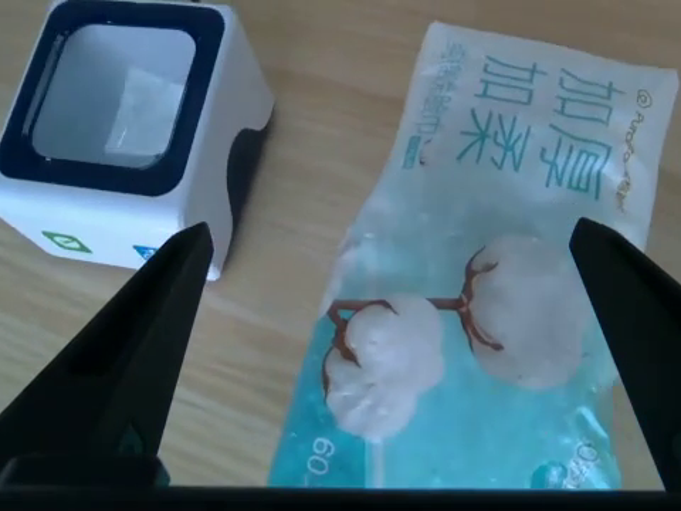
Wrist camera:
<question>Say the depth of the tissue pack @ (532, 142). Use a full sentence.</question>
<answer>Relative to the camera, the tissue pack @ (532, 142) sits at a depth of 16.6cm.</answer>
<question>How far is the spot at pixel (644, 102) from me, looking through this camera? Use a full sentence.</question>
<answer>The distance from the camera to the spot at pixel (644, 102) is 17.2cm.</answer>
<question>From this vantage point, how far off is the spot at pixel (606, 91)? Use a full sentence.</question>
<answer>The spot at pixel (606, 91) lies at roughly 17.3cm from the camera.</answer>
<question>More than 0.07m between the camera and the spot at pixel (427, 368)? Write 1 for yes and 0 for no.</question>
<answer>1</answer>
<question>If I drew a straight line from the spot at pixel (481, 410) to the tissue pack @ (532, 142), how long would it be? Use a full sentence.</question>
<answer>The 3D distance between the spot at pixel (481, 410) and the tissue pack @ (532, 142) comes to 9.7cm.</answer>
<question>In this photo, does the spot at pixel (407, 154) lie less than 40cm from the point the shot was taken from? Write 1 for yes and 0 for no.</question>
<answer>1</answer>
